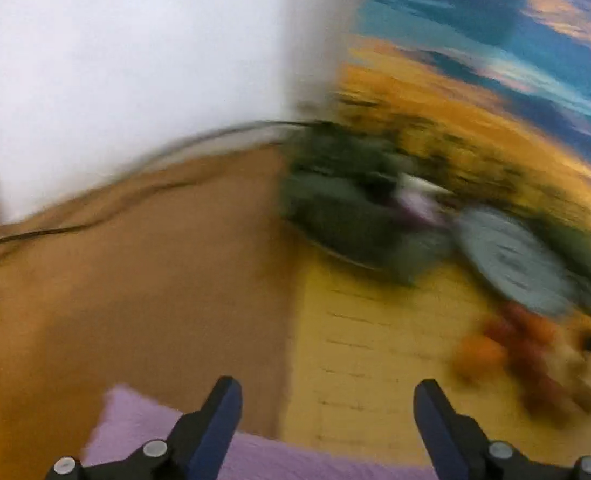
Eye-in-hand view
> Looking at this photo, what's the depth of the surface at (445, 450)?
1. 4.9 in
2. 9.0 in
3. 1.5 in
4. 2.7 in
4
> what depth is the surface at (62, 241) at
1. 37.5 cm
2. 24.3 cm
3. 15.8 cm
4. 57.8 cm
2
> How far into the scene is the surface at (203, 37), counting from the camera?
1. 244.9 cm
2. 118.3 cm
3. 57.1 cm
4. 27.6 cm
4
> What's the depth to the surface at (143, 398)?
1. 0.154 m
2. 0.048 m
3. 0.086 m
1
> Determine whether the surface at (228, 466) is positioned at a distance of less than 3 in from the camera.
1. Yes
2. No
2
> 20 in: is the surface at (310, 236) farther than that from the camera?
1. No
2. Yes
1
